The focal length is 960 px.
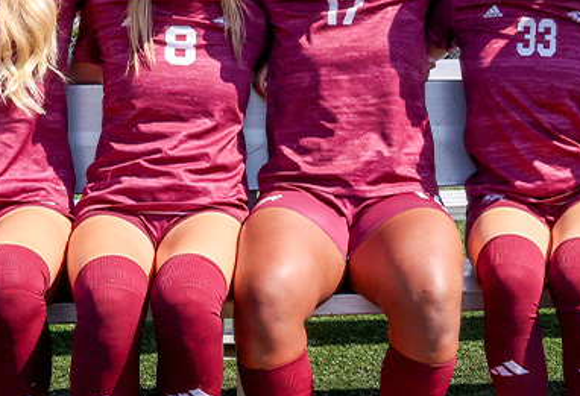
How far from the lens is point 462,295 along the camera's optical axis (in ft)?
7.24

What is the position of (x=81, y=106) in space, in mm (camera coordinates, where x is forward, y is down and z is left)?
(2671, -256, 587)

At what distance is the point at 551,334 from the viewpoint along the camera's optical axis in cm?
361

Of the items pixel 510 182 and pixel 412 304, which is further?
pixel 510 182

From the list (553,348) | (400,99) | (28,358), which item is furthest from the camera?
(553,348)

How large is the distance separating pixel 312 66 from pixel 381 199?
1.26 feet

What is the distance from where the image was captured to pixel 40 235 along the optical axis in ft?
7.11

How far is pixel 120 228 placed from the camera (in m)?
2.21

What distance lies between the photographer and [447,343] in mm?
2107

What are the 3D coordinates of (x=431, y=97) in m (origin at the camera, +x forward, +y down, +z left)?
(2.78, -0.29, -0.41)

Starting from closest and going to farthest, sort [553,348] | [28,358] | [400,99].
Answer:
[28,358]
[400,99]
[553,348]

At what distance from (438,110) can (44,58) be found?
1116 millimetres

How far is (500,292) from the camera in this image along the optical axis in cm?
218

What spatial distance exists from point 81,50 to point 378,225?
0.93 metres

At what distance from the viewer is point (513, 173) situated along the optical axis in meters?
2.48

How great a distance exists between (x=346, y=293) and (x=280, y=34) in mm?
720

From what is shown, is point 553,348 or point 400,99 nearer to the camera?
point 400,99

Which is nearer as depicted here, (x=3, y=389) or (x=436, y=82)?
(x=3, y=389)

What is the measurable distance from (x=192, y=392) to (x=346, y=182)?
671 millimetres

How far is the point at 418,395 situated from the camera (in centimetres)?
214

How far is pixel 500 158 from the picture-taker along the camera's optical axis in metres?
2.51

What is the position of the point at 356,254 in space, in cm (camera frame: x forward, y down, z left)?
(227, 13, -15)

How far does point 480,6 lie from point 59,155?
1172 mm
